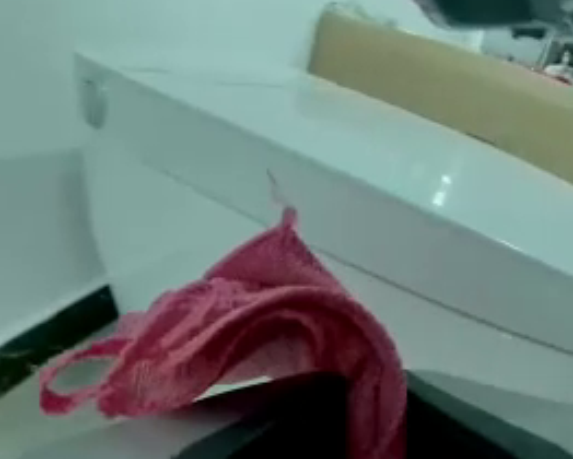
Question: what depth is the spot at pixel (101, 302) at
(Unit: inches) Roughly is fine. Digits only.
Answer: 25

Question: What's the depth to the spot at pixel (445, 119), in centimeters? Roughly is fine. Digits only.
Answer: 72

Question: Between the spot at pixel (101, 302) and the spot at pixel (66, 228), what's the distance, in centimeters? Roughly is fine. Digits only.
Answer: 18

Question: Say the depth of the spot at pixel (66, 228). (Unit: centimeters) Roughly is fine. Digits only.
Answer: 51

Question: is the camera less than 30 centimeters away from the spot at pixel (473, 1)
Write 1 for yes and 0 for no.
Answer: 1

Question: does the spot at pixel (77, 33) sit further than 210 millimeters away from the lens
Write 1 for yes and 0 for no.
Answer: 1

